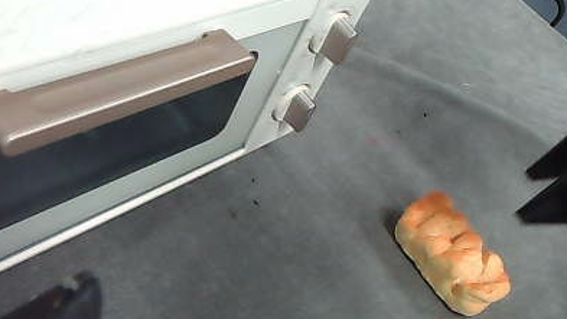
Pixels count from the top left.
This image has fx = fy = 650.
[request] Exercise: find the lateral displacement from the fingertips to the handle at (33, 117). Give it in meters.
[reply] I'd say 0.125 meters left.
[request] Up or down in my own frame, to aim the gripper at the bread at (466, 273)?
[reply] The gripper should go down.
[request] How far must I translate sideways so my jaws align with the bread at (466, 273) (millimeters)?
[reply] Around 99 millimeters right.
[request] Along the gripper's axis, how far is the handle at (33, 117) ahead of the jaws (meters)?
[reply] Approximately 0.146 meters.
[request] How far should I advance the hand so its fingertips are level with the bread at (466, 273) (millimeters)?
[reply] Approximately 344 millimeters.
